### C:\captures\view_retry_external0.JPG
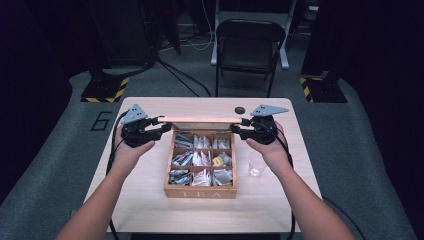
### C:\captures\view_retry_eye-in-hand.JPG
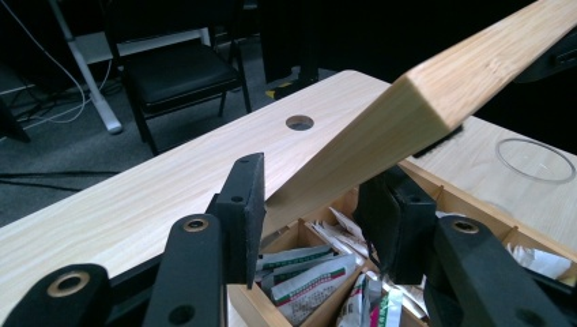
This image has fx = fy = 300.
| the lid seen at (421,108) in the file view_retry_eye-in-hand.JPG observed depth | 5 centimetres. |
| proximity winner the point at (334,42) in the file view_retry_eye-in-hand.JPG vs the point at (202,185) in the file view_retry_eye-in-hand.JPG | The point at (202,185) in the file view_retry_eye-in-hand.JPG. |
